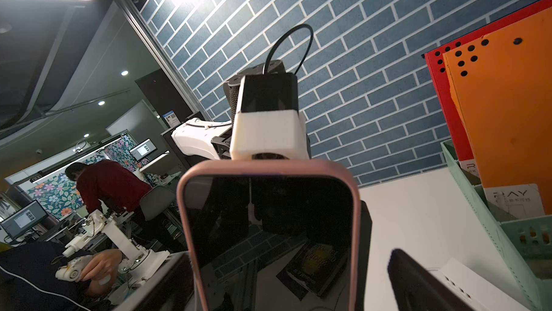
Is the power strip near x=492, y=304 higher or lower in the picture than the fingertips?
The power strip near x=492, y=304 is lower in the picture.
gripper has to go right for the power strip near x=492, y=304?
Yes
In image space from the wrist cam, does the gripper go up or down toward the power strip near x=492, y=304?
The gripper should go down.
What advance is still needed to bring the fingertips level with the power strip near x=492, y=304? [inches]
About 3.4 in.
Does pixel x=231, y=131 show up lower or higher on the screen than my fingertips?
In the photo, pixel x=231, y=131 appears higher than the fingertips.
